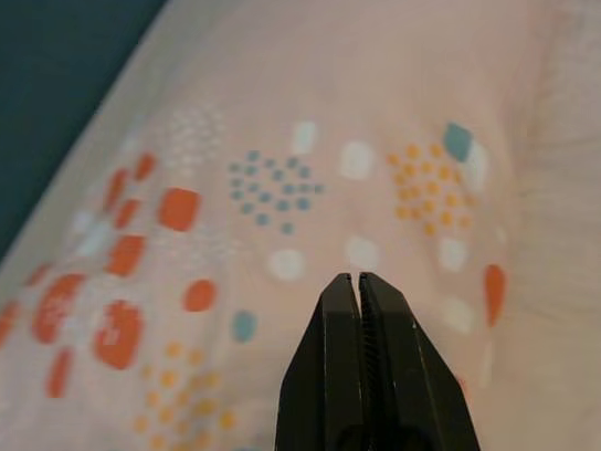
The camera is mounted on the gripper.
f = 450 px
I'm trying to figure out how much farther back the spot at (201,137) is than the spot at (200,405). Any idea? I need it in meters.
0.097
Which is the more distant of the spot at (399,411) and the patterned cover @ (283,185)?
patterned cover @ (283,185)
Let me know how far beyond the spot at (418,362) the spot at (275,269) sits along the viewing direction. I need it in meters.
0.157
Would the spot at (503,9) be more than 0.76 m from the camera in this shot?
no
